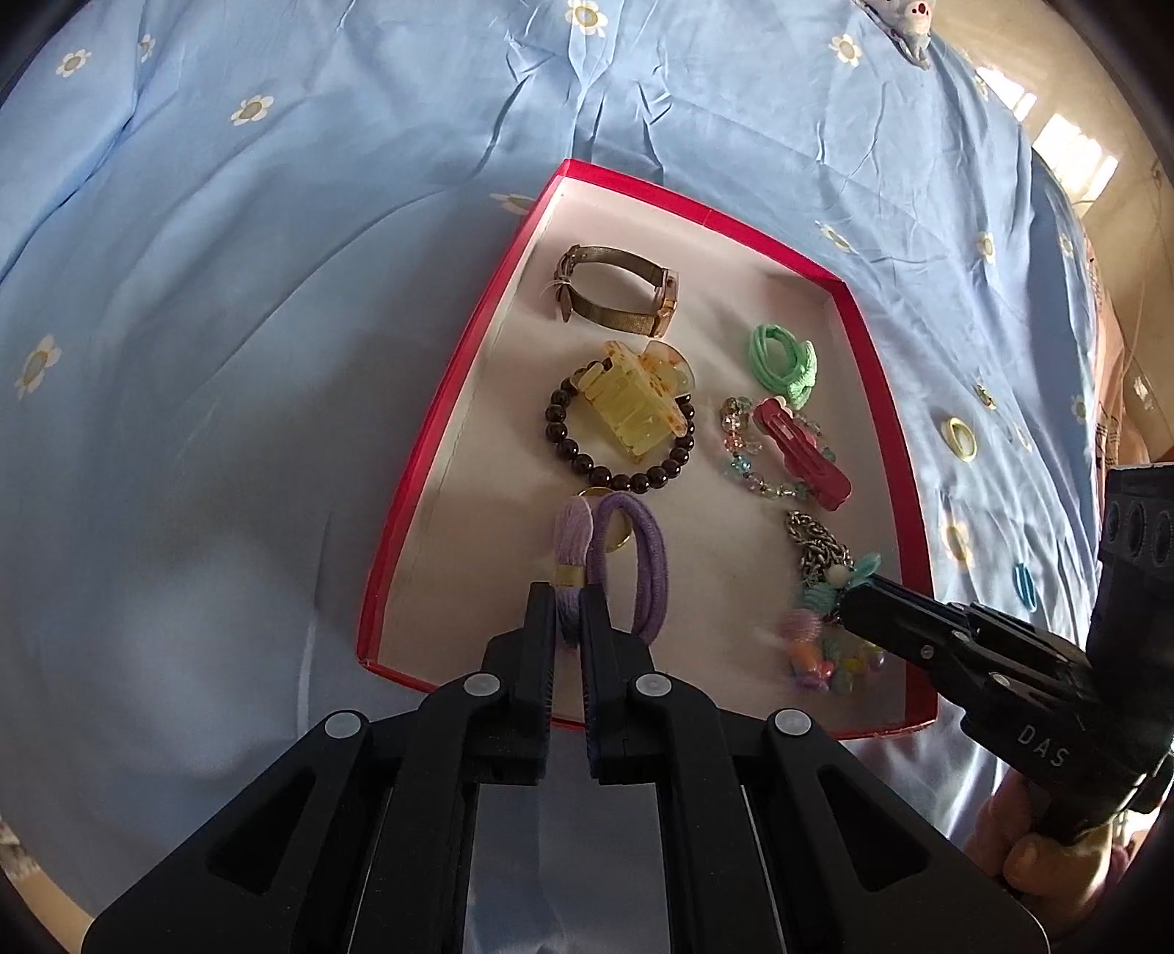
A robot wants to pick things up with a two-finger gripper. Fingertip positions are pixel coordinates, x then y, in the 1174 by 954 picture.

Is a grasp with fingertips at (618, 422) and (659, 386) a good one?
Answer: No

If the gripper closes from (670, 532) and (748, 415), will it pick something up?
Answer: No

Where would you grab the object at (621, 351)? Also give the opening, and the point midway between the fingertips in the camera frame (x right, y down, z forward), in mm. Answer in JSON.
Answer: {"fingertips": [[577, 455], [686, 364]], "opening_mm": 74, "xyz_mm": [28, -31, 171]}

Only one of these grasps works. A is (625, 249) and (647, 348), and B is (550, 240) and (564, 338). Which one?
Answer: A

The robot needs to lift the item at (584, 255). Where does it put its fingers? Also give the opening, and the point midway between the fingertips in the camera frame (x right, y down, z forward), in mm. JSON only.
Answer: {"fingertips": [[625, 245], [630, 352]], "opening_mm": 87, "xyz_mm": [30, -94, 206]}

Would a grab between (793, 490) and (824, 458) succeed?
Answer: Yes

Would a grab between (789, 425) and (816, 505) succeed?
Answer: No

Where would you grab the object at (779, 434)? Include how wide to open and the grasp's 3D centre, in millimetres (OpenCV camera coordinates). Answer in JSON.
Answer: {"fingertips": [[751, 478], [814, 416]], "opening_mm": 67, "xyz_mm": [100, -18, 188]}

